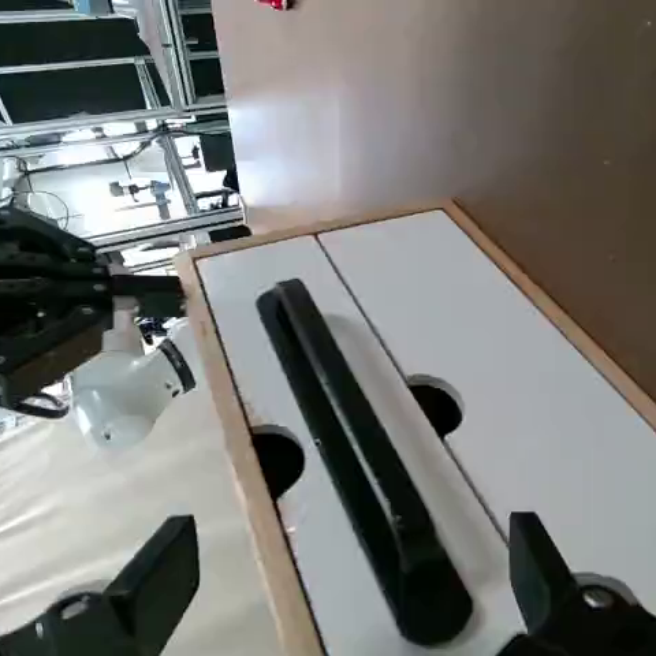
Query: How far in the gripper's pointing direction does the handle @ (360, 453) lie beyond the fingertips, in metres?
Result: Close to 0.053m.
